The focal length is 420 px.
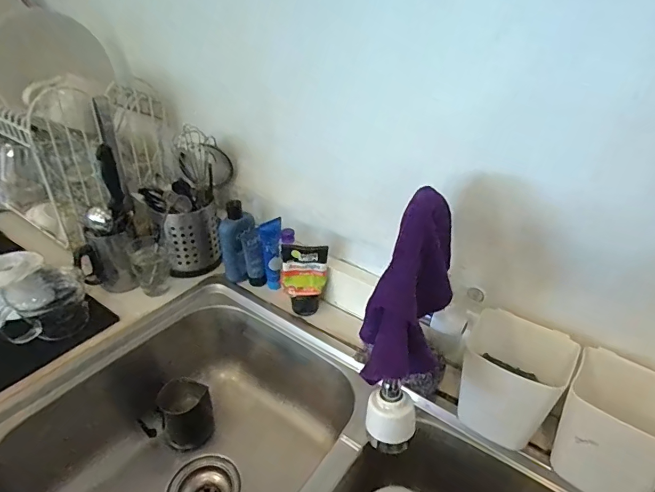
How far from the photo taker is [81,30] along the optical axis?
2.858 ft

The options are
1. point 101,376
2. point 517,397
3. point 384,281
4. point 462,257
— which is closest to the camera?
point 384,281

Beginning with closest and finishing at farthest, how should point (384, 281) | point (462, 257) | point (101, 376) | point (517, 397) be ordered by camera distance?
point (384, 281)
point (517, 397)
point (462, 257)
point (101, 376)

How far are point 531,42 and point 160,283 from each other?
71.9 cm

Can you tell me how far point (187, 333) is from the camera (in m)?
0.735

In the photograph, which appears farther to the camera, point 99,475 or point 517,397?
point 99,475

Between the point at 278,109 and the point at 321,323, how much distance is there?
38.0cm

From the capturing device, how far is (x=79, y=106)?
27.97 inches

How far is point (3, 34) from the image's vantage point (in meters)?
0.675

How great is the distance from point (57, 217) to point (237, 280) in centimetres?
33.8

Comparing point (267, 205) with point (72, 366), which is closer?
point (72, 366)

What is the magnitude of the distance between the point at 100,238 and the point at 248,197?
0.270 meters

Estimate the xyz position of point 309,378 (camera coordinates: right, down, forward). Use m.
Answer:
(-0.034, 0.251, 0.800)

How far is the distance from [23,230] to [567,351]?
1.215 meters

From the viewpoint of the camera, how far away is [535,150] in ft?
2.178

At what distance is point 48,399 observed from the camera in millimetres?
595

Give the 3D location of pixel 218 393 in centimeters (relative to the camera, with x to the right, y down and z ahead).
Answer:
(-20.4, 27.4, 78.5)

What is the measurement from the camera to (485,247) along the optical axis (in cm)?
56.3

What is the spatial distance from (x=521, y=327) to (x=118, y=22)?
86.1cm

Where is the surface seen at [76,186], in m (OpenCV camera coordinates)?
(-0.450, -0.107, 0.754)

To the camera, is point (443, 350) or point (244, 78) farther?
point (244, 78)

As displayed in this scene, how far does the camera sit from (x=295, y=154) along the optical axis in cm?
75.7

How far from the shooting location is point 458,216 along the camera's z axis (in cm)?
56.4
